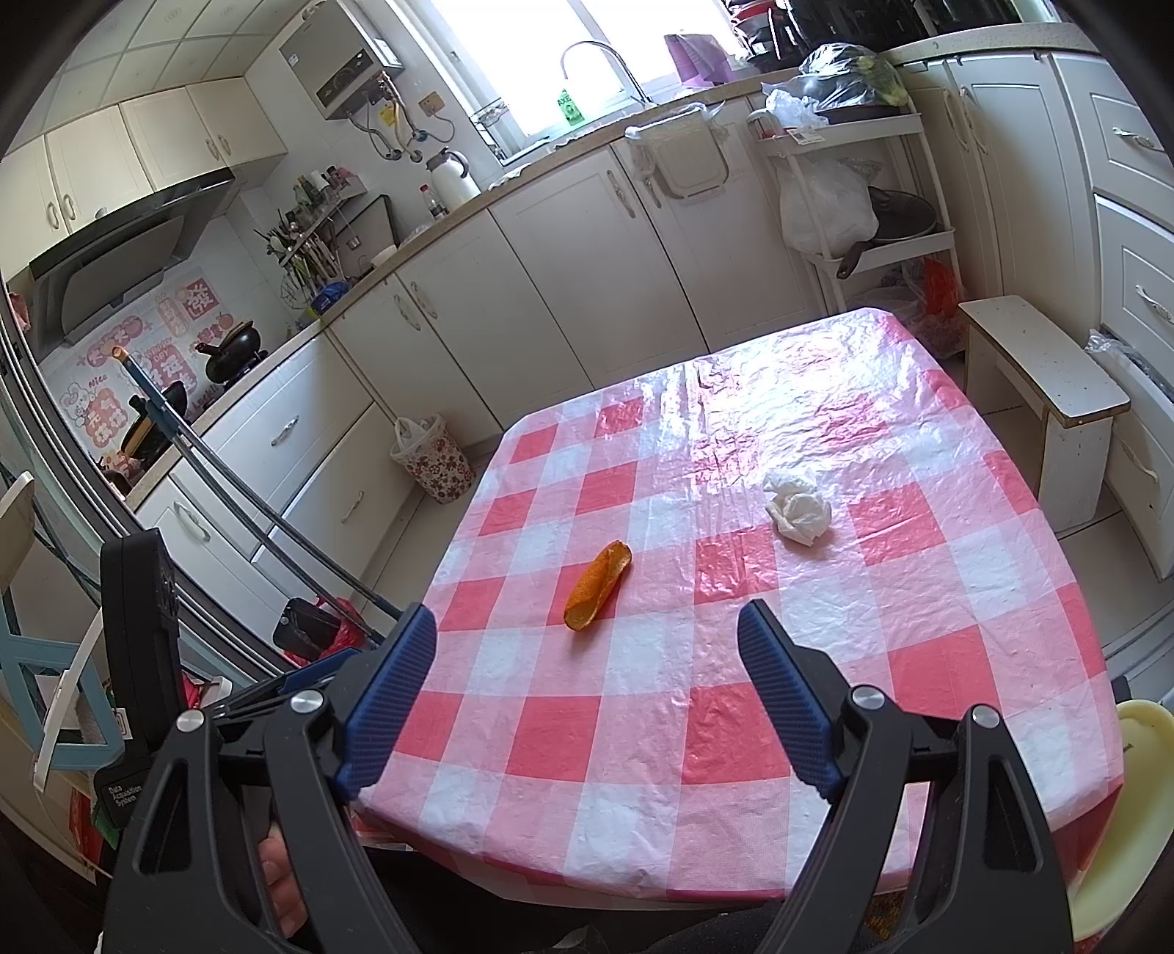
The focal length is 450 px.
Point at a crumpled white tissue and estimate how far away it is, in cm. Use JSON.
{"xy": [798, 508], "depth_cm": 26.1}
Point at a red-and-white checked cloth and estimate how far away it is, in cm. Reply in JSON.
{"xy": [954, 661], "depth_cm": 15.4}
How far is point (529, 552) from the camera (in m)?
0.390
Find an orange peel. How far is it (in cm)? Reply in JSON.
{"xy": [596, 585], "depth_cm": 30.2}
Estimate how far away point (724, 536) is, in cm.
29.9
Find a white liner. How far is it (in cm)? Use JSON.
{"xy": [420, 436], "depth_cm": 139.1}
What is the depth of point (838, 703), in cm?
7.0
